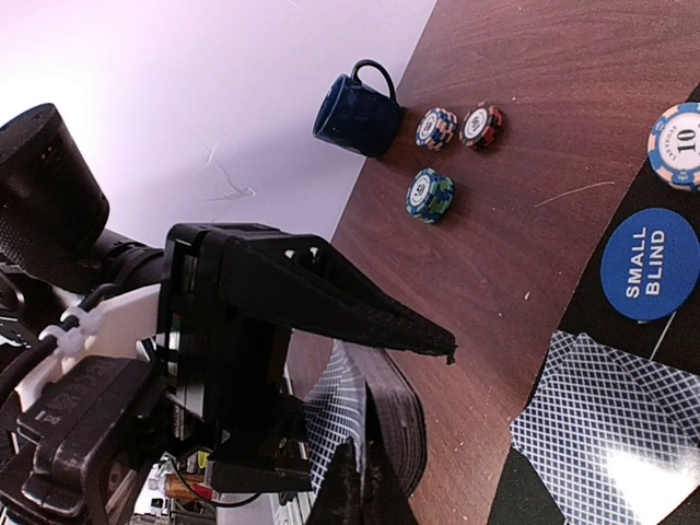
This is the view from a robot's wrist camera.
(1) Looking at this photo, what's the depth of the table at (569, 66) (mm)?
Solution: About 195 millimetres.
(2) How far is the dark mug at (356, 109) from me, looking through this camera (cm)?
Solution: Roughly 40.8 centimetres.
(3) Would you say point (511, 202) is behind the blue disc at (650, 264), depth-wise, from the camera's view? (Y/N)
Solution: Y
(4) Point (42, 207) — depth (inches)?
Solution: 4.2 inches.
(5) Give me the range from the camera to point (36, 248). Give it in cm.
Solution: It's about 11.4 centimetres away.
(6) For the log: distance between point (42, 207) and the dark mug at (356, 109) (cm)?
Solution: About 35.9 centimetres, straight-line.
